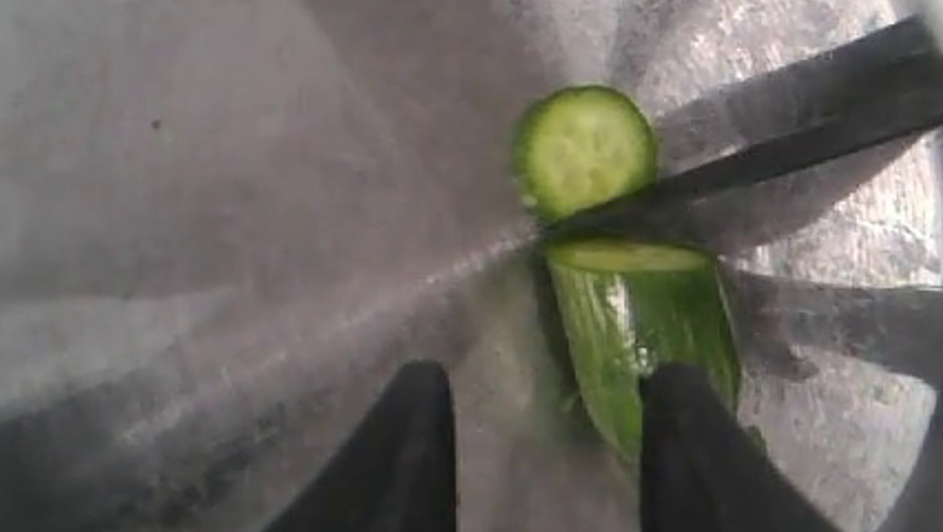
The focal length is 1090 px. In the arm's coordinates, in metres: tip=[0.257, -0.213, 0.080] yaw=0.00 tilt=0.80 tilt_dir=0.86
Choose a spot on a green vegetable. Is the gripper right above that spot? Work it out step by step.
Green vegetable: at (647, 331)
Going straight down, the gripper lands at: (335, 429)
Offset right in the picture ≈ 0.035 m
Offset up in the picture ≈ 0.015 m
Picture right, in the arm's axes = (cos(yaw), sin(yaw)) = (cos(0.00), sin(0.00)) = (1.000, 0.000)
Picture up, in the arm's axes = (-sin(yaw), cos(yaw)) = (0.000, 1.000)
Move = offset right * picture right + offset up * picture up = 0.035 * (1.000, 0.000) + 0.015 * (0.000, 1.000) = (0.035, 0.015) m
Goal = tip + move = (0.257, -0.213) + (0.035, 0.015) = (0.292, -0.198) m
Length of the move = sqrt(0.035^2 + 0.015^2) = 0.038 m
Lined up (within 0.02 m)? 0.038 >= 0.02, so no
